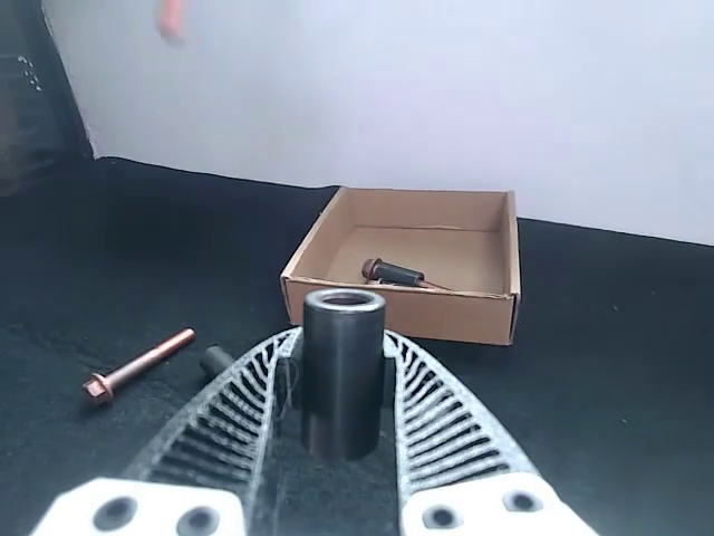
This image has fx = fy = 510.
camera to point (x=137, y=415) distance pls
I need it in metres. 0.316 metres.
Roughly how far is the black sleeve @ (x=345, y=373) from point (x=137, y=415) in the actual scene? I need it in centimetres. 24.6 centimetres.
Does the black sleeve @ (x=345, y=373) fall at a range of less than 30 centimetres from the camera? Yes.
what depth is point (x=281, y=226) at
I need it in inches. 21.0 inches.
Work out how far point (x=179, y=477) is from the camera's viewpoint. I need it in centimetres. 8.5 centimetres.
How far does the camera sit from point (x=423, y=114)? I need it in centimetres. 47.7 centimetres.
